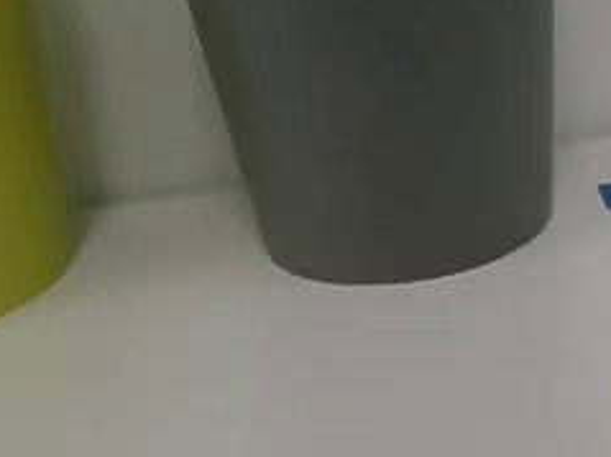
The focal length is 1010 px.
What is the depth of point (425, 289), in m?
0.471
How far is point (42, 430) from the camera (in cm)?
39.5
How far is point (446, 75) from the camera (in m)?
0.441
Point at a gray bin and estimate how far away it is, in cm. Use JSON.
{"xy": [374, 24], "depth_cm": 42.4}
